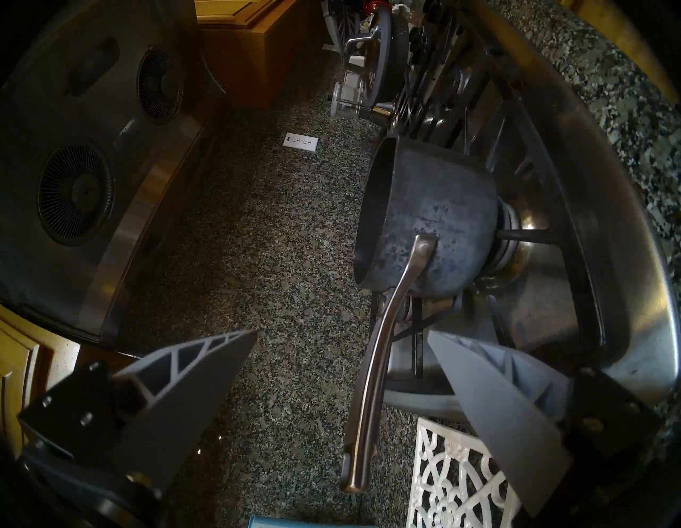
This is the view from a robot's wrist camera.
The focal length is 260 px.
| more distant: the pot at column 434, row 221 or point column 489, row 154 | Point column 489, row 154. |
